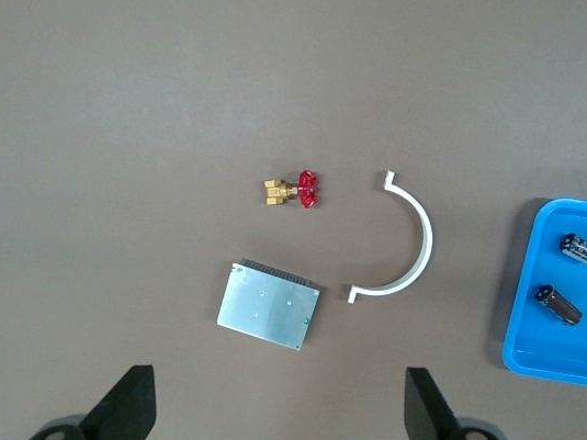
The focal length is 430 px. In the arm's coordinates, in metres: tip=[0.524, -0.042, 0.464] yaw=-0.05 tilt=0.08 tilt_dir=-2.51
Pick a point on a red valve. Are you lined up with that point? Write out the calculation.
Red valve: at (308, 189)
Where the gripper would land: (319, 227)
Gap right in the image ≈ -0.012 m
Gap up in the image ≈ 0.058 m
Image right, in the arm's axes = (cos(yaw), sin(yaw)) = (cos(-0.05), sin(-0.05)) = (0.999, -0.050)
Image up, in the arm's axes = (-sin(yaw), cos(yaw)) = (0.050, 0.999)
Move = gap right × image right + gap up × image up = -0.012 × (0.999, -0.050) + 0.058 × (0.050, 0.999) = (-0.009, 0.059) m
New position = tip + move = (0.524, -0.042) + (-0.009, 0.059) = (0.515, 0.017) m
Length of the move = √((-0.009)² + 0.059²) = 0.060 m
Lined up (within 0.02 m)? 0.060 ≥ 0.02, so no
